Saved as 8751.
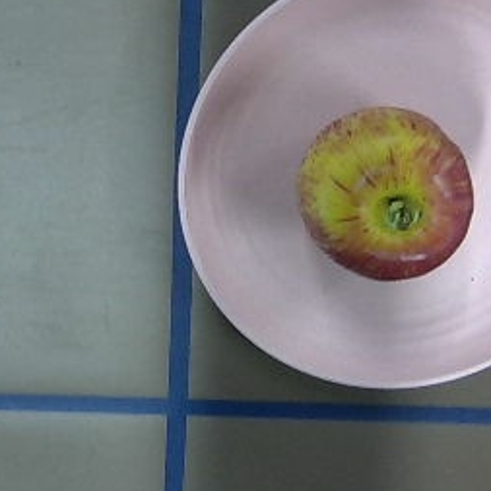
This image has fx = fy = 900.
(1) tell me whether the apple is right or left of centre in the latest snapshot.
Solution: right
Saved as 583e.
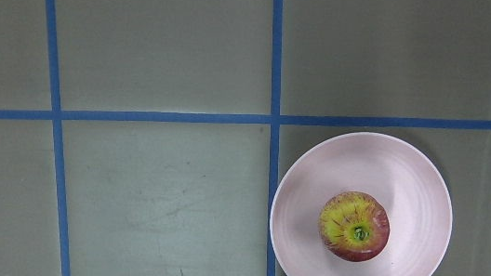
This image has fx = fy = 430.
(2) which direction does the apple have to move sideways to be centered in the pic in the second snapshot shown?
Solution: left
